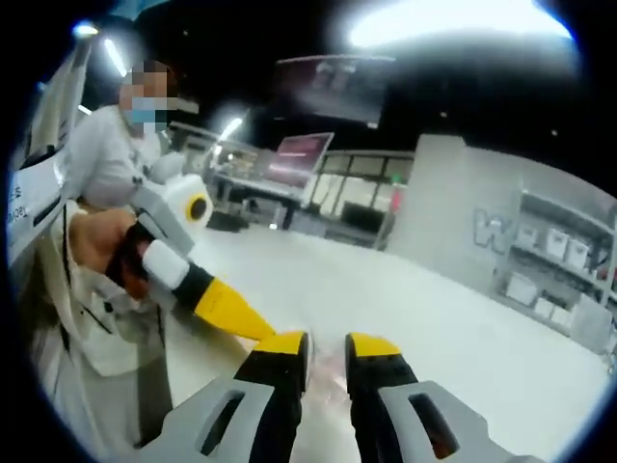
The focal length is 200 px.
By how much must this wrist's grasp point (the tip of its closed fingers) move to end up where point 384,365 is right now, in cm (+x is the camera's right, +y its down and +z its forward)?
(1.7, 0.0, -5.4)

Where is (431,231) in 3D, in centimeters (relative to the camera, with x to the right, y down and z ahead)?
(144.8, -10.1, 236.6)

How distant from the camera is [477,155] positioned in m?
1.93

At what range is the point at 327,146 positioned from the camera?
0.65 meters

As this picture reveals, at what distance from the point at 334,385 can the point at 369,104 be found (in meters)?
0.74

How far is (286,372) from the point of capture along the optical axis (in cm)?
7.2

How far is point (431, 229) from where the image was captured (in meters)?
2.37

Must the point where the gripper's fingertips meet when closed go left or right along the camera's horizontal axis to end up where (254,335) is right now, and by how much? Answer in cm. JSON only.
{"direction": "left", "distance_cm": 5.1}

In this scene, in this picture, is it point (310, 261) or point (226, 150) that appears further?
point (226, 150)

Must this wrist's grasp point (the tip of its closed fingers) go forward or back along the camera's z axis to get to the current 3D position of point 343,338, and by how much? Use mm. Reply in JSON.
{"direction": "forward", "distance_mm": 75}

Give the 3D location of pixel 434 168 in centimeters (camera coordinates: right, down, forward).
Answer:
(160.1, -98.4, 240.8)

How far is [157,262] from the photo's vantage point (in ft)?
0.30

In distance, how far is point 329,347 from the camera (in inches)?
6.96

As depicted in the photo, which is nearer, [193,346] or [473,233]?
[193,346]

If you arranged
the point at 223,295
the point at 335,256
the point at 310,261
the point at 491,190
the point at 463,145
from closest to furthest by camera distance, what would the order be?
the point at 223,295 → the point at 310,261 → the point at 335,256 → the point at 491,190 → the point at 463,145

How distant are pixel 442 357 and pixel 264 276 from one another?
0.28 metres

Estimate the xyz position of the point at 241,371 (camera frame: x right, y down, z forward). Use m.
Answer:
(-0.033, 0.056, 0.069)

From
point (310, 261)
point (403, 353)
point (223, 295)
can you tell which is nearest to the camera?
point (223, 295)

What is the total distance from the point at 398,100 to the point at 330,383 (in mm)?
3302

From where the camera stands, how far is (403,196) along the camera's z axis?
2.73 m

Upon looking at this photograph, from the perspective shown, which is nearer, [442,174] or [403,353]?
[403,353]

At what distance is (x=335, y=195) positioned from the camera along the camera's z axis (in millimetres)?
4587

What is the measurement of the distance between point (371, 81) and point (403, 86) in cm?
225.2

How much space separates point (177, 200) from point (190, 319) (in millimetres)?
100

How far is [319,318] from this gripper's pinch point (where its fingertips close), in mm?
112

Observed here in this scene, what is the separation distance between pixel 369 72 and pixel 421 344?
840mm

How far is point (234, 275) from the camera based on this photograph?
0.859 ft
